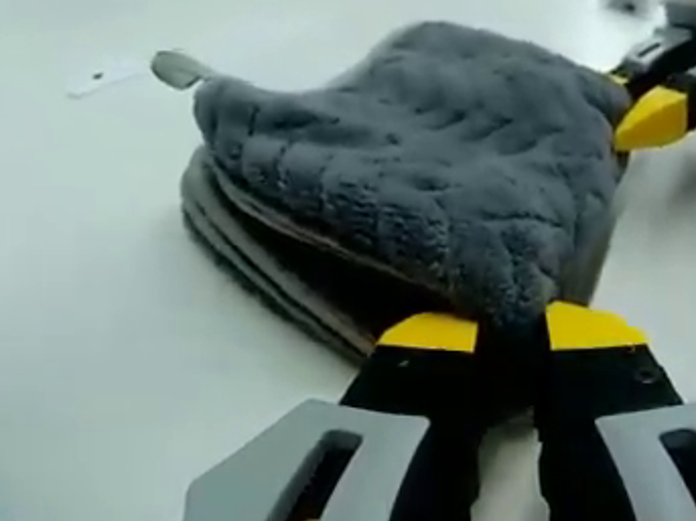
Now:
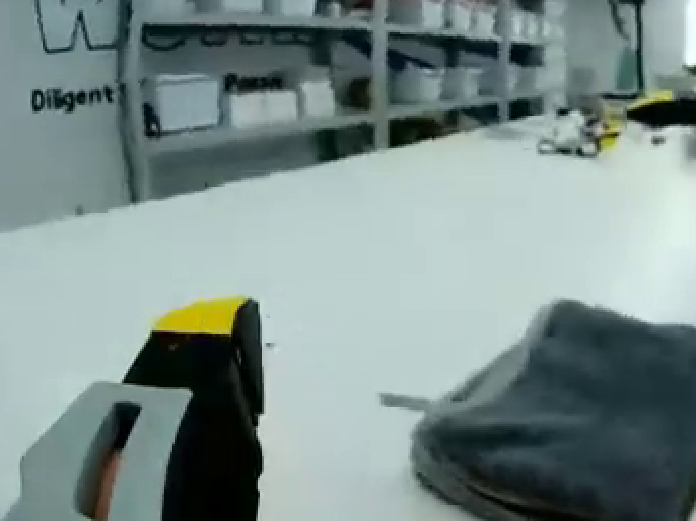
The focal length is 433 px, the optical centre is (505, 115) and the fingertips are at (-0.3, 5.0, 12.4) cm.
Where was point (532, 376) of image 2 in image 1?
[365, 86]
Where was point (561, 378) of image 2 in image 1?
[404, 87]
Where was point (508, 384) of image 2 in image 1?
[328, 88]
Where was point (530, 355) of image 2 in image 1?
[370, 65]
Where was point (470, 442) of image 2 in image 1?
[244, 124]
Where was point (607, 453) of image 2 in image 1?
[444, 170]
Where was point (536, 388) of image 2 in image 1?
[367, 99]
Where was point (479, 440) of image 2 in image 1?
[258, 125]
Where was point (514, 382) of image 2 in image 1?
[338, 88]
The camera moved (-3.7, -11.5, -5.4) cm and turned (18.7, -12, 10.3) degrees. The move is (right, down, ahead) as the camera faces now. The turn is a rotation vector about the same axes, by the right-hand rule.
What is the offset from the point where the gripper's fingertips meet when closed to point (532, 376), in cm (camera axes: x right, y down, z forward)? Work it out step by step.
In image 1: (365, 86)
Lens distortion: too large to triangulate
Depth: about 25.0 cm
Right of the camera: about 1.8 cm
Down from the camera: about 17.3 cm
Offset = (right, down, depth) - fingertips = (1.8, 17.3, 25.0) - (-0.3, 5.0, 12.4) = (2.1, 12.3, 12.6) cm
If I closed now, would that point be between the fingertips? no
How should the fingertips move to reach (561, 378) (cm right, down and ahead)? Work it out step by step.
In image 1: (404, 87)
Lens distortion: too large to triangulate
Depth: about 24.1 cm
Right of the camera: about 3.6 cm
Down from the camera: about 17.0 cm
Offset = (right, down, depth) - fingertips = (3.6, 17.0, 24.1) - (-0.3, 5.0, 12.4) = (3.9, 12.0, 11.7) cm
If I closed now, would that point be between the fingertips? no
